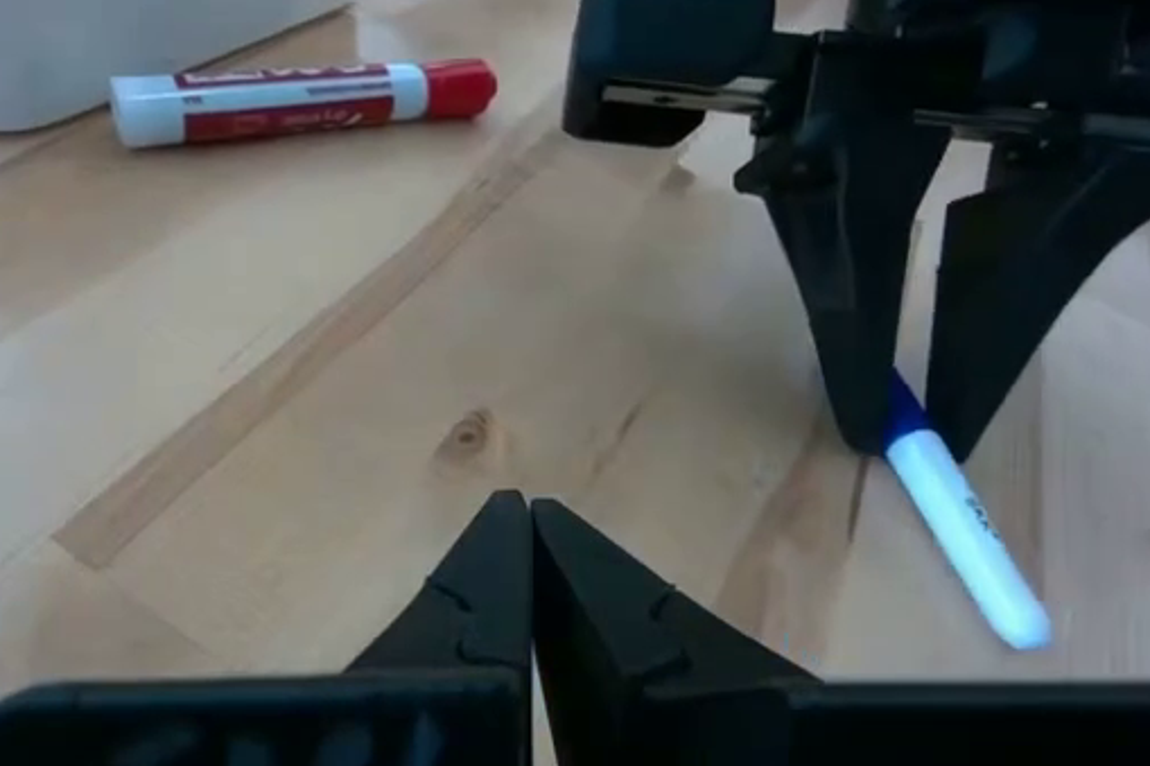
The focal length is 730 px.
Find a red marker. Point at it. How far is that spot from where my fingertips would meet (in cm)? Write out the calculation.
Where the fingertips would meet: at (537, 527), depth ≈ 11.0 cm
Red marker: at (184, 109), depth ≈ 19.8 cm
Forward = object depth − fingertip depth = 19.8 − 11.0 = 8.8 cm
Right of the fingertips ≈ -8.8 cm
Down from the fingertips ≈ -9.8 cm
Distance = √(forward² + right² + down²) = √(8.8² + (-8.8)² + (-9.8)²) = 15.8 cm
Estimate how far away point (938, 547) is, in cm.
16.6
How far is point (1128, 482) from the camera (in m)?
0.195
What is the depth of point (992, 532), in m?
0.163
